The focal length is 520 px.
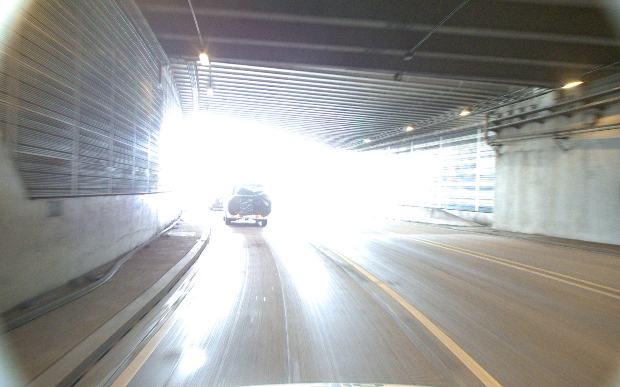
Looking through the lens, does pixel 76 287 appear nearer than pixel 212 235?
Yes

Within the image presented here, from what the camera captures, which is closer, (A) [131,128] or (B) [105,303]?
(B) [105,303]

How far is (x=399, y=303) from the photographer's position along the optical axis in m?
7.10

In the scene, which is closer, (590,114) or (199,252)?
(199,252)

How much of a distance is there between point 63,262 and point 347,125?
79.0 feet

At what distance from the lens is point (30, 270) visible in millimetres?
6402

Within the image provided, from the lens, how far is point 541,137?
18590 mm

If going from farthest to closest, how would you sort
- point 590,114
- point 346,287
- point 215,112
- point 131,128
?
point 215,112
point 590,114
point 131,128
point 346,287

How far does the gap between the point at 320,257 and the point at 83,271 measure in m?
5.37

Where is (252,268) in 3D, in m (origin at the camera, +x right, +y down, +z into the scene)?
(-1.25, 1.49, 10.40)

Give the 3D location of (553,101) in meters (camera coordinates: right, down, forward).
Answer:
(8.36, -2.97, 18.30)

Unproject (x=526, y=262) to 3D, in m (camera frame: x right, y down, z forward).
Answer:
(4.58, 1.49, 11.32)

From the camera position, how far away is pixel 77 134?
7.89 metres

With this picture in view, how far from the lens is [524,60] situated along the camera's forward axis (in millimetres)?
13906

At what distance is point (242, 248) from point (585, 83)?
1177 centimetres

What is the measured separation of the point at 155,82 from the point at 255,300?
9.06m

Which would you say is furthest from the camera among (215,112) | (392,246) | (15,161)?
(215,112)

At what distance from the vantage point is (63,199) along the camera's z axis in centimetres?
739

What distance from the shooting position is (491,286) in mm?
8369

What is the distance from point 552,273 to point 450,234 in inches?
360

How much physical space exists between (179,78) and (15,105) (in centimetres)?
1381

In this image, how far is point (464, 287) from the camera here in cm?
834

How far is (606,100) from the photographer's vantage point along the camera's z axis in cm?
1523
